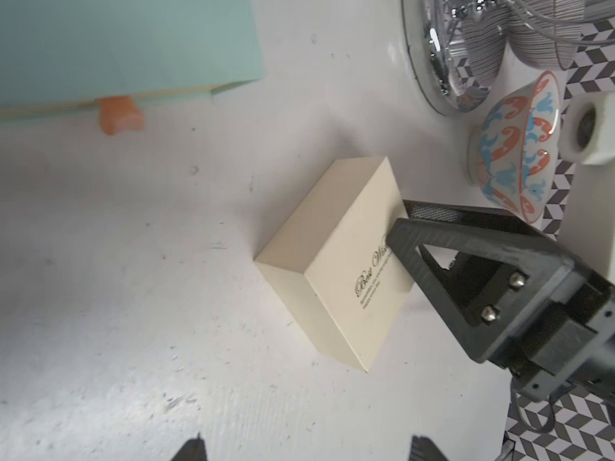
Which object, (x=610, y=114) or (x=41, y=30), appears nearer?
(x=41, y=30)

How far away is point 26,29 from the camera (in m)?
0.098

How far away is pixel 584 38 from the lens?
24.60 inches

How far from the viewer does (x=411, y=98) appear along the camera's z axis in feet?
0.935

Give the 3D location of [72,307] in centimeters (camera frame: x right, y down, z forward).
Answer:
(-8.5, 2.6, 11.8)

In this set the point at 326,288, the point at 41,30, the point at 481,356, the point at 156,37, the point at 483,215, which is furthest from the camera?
the point at 483,215

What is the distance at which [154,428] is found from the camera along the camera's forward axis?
14.9 centimetres

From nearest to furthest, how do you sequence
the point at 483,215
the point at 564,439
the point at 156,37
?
1. the point at 156,37
2. the point at 483,215
3. the point at 564,439

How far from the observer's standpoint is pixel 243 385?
0.614 ft

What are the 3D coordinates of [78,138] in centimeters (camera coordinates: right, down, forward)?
(-7.9, -3.0, 11.2)

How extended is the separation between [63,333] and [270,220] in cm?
10.4

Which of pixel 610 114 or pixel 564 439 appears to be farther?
pixel 564 439

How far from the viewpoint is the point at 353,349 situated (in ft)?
0.608

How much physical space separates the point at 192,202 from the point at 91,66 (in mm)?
60

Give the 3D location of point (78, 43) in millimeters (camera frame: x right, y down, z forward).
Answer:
(-75, -57, 108)

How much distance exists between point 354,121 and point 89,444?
8.39 inches

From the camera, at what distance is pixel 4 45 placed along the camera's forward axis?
0.095 meters

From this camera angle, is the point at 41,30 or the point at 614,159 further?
the point at 614,159

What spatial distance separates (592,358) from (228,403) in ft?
0.621

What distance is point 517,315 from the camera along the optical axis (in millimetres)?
183

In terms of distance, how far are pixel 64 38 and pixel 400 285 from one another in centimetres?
19.4

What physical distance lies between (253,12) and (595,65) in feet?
2.301

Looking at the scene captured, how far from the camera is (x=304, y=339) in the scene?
0.724 ft
